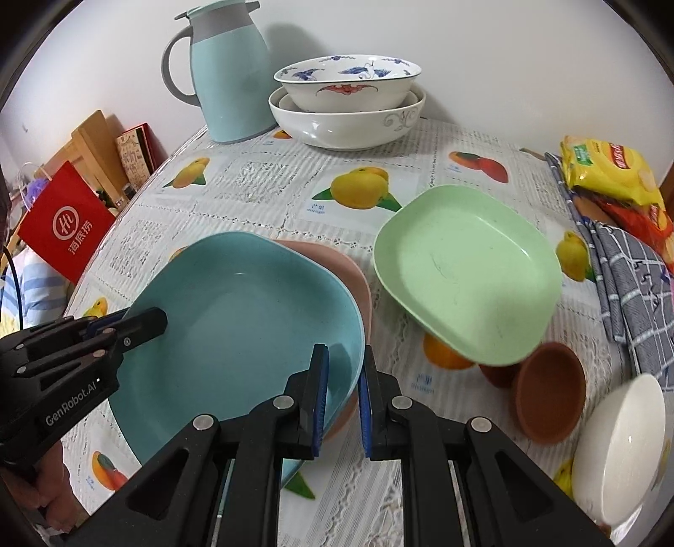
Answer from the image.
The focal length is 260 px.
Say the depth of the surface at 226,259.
Maybe 0.161 metres.
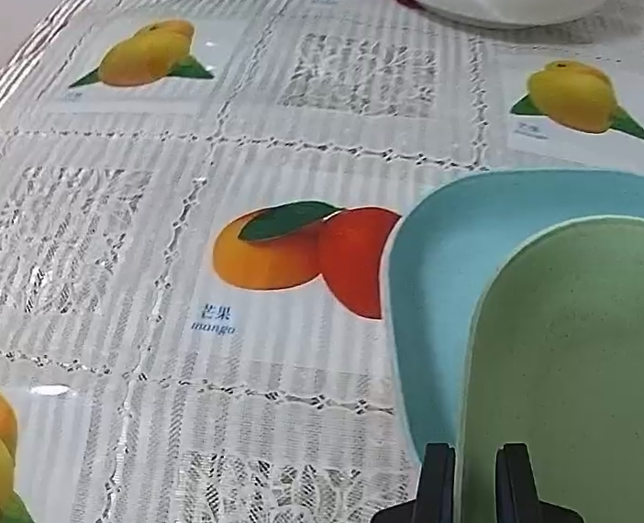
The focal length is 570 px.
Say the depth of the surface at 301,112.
Maybe 0.272 metres.
